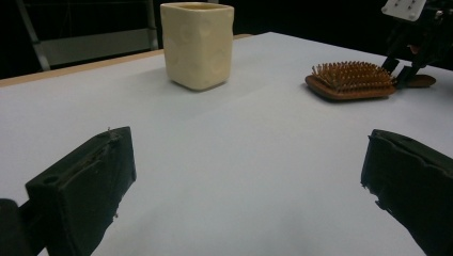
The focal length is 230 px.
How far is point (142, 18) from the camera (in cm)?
181.9
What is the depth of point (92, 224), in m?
0.07
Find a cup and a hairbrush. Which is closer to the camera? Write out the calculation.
Cup: pixel (198, 46), depth ≈ 30.1 cm
Hairbrush: pixel (349, 80), depth ≈ 33.2 cm
Comparison: 30.1 < 33.2
Closer to the camera: cup
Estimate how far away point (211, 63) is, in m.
0.33
